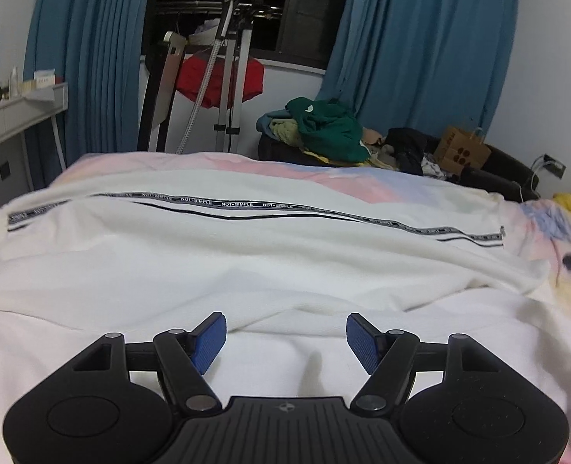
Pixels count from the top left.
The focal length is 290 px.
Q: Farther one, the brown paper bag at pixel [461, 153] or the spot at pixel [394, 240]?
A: The brown paper bag at pixel [461, 153].
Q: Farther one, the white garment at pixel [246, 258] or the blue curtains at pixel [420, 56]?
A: The blue curtains.
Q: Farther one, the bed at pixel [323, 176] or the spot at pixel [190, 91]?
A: The spot at pixel [190, 91].
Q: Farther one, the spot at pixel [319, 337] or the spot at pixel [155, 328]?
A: The spot at pixel [319, 337].
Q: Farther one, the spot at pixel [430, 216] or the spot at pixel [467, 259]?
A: The spot at pixel [430, 216].
